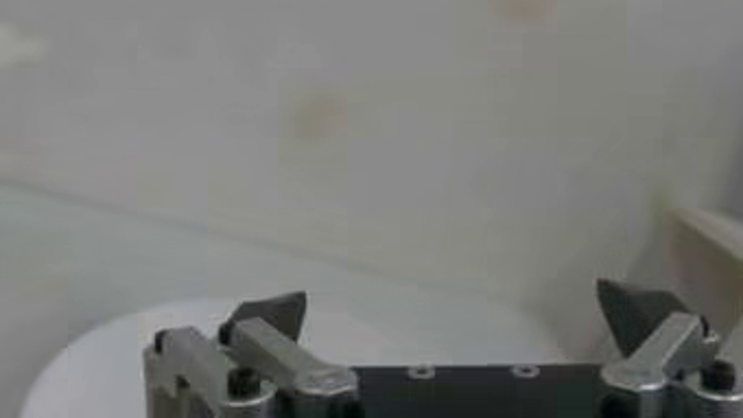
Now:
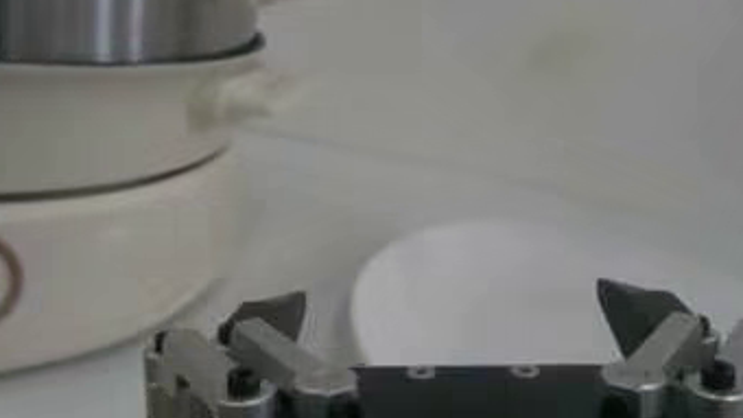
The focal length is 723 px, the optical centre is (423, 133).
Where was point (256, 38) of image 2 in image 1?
out of view
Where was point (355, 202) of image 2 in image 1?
[81, 268]
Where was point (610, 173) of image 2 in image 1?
[364, 243]
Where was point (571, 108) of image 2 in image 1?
[329, 177]
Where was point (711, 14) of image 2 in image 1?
[465, 98]
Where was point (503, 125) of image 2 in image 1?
[260, 190]
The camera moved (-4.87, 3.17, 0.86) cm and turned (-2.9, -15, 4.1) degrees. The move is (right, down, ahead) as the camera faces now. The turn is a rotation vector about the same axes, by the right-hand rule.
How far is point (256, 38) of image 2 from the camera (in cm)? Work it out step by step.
Match in image 1: out of view, so can't triangulate
Depth ≈ 40.5 cm
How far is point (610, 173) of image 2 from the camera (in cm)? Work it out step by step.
Match in image 1: (364, 243)
Lens distortion: small
Corrected for the turn = (364, 243) rotated by (2.9, 15, -4.1) degrees = (561, 204)
Shift in x = 561 - 610 = -49 px
Pixels from centre = 561 - 423 = 138 px
Depth = (focal length · move right - pixels from centre · move ahead) / shift = (723 · (-4.87) - 138 · 0.86) / (-49) = (-3521.01 - 118.68) / (-49) = -3639.69 / (-49) = 74.3 cm
